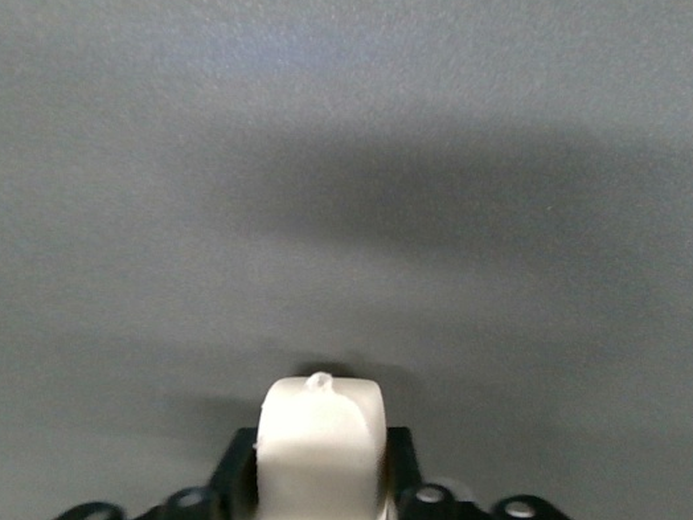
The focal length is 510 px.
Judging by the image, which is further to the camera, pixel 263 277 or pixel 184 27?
pixel 263 277

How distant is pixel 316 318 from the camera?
154 millimetres

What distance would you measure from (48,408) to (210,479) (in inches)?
3.16

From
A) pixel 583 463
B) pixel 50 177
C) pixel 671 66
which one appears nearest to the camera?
pixel 671 66

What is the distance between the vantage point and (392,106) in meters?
0.131

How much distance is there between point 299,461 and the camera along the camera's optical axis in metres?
0.128

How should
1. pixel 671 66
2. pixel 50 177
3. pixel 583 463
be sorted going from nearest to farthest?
pixel 671 66 → pixel 50 177 → pixel 583 463

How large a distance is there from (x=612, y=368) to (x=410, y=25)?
0.374 feet

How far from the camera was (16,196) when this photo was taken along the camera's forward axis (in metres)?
0.147

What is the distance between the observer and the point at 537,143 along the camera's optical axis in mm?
132

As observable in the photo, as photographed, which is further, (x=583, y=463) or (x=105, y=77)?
(x=583, y=463)

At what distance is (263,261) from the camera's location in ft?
0.488

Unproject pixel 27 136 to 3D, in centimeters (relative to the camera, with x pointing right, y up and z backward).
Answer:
(-8.6, 3.3, -14.1)

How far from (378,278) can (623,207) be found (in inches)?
2.71

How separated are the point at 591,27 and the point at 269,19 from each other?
0.077 meters

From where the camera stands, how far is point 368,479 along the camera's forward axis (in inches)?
5.06

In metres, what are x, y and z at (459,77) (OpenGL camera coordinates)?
(0.028, 0.045, -0.128)

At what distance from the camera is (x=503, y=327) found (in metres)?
0.150

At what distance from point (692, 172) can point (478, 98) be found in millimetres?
60

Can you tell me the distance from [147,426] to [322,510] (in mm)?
75

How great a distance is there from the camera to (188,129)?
0.137m

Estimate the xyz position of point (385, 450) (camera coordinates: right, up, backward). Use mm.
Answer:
(11, -53, -140)
